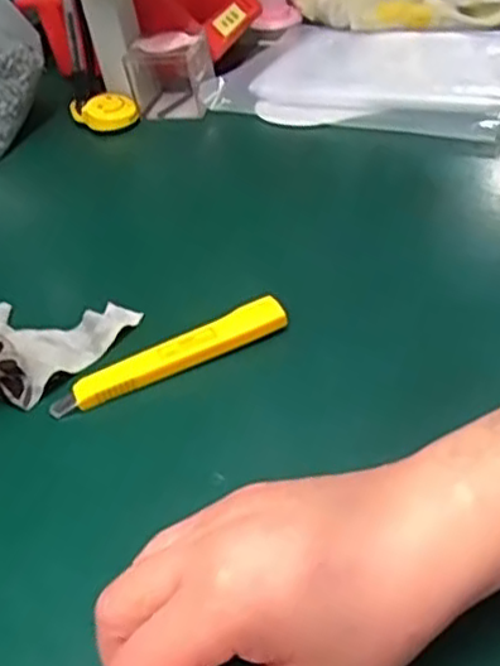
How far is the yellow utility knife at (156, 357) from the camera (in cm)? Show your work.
Edge pixels: (49, 412), (283, 308)
Physical size across the view ≈ 13.3 cm
Size in the image = √((283 − 49)² + (412 − 308)²) = 256 px
Focal length ≈ 770 px
Distance from the camera = focal length × physical size / size in the image = 770 × 13.3 / 256 = 40.0 cm
